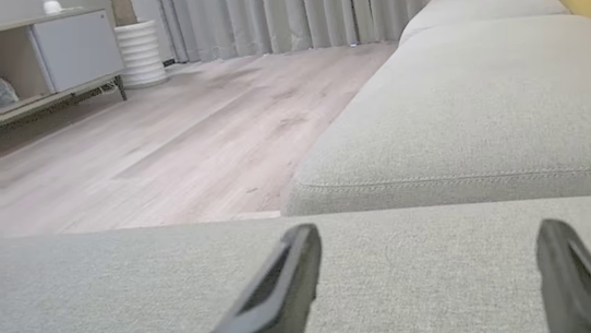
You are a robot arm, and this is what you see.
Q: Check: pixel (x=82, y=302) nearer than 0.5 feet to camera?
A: no
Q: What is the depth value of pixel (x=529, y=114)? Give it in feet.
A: 2.1
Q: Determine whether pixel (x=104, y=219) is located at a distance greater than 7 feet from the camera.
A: no
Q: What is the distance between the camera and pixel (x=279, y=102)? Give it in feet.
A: 8.4
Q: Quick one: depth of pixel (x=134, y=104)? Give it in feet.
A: 10.1
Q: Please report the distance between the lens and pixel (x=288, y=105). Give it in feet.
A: 8.0
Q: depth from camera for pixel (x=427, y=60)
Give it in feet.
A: 3.4
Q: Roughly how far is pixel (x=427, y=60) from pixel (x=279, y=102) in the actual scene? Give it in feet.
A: 5.1
